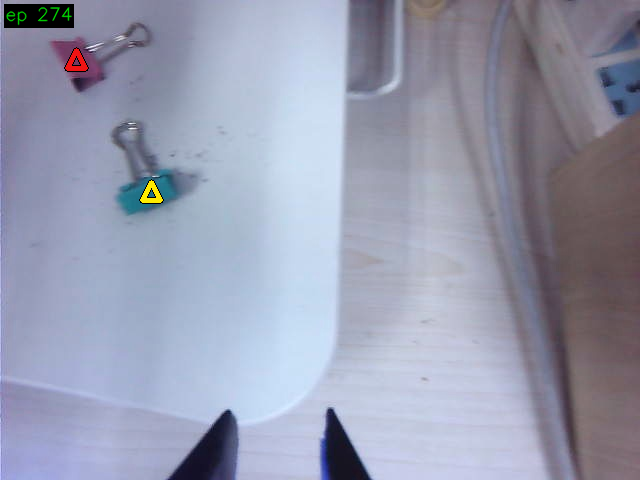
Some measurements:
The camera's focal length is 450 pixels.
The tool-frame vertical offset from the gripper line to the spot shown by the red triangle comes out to 3.7 cm up.
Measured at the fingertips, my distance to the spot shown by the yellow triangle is 15.5 cm.
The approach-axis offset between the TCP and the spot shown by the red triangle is 18.4 cm.
